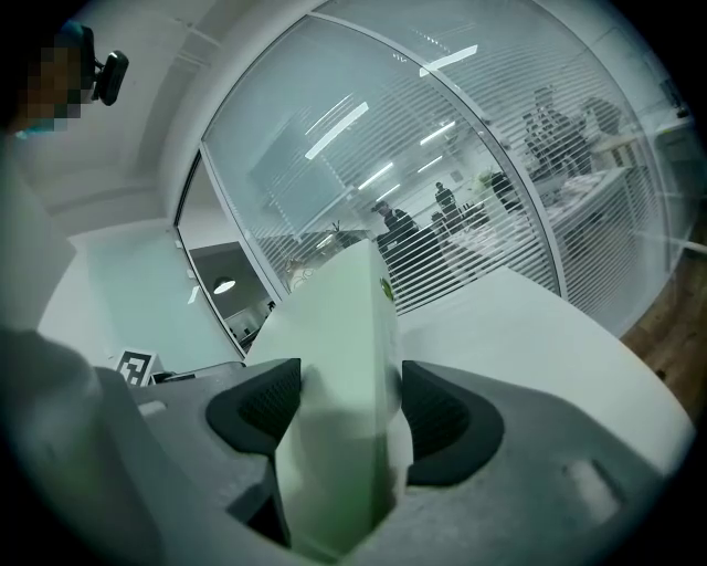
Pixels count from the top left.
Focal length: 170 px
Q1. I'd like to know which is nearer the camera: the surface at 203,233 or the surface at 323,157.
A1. surface at 323,157

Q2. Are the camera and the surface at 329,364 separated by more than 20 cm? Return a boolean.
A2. False

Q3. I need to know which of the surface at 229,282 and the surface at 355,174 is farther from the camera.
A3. surface at 229,282

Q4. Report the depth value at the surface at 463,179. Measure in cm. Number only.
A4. 40.9

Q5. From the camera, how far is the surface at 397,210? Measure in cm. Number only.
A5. 51.2

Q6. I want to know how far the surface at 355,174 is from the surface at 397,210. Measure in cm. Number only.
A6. 19.4

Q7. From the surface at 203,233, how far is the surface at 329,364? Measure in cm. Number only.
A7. 224.1

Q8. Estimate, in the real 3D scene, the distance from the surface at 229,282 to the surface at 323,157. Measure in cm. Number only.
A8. 310.5

